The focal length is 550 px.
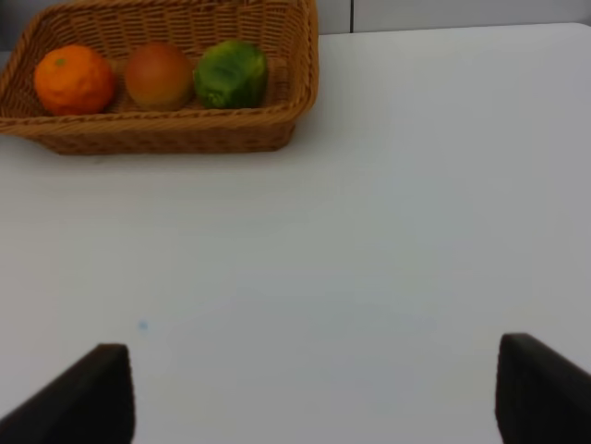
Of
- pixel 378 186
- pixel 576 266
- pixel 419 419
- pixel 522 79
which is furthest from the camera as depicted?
pixel 522 79

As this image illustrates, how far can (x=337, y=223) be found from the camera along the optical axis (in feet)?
1.512

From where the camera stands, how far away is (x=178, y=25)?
579mm

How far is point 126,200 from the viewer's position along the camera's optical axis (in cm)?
49.7

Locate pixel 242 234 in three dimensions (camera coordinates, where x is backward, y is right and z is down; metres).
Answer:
(-0.462, -0.042, 0.007)

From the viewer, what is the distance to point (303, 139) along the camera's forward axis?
1.733ft

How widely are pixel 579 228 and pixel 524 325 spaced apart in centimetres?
10.3

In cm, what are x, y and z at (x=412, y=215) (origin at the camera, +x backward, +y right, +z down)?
(-46.0, 9.8, -0.9)

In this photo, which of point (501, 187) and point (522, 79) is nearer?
point (501, 187)

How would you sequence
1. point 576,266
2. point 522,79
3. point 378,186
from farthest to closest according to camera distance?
point 522,79, point 378,186, point 576,266

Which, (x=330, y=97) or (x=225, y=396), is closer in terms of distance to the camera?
(x=225, y=396)

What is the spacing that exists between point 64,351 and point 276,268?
0.545 ft

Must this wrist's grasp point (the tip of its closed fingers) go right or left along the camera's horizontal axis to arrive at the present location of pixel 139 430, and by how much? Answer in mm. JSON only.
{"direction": "left", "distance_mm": 105}

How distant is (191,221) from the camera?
18.70 inches

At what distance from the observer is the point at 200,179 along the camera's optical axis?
1.656 feet

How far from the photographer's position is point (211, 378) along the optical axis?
384 millimetres

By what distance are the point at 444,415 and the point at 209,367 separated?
0.160 meters

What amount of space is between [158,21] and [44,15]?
0.377 feet

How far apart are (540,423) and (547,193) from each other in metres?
0.404

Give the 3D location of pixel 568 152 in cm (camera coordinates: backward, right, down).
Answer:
(-49.1, 24.0, -6.4)

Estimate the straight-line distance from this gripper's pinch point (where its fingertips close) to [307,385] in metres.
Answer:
0.267

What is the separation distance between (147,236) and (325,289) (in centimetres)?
16.0

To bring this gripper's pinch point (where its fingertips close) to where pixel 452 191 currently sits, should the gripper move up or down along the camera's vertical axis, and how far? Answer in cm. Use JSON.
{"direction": "up", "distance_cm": 6.0}

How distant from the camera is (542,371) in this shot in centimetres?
9.8

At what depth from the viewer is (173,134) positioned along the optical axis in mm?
485

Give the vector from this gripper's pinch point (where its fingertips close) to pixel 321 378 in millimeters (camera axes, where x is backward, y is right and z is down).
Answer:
(-258, 15, 72)

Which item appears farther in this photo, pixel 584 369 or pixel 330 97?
pixel 330 97
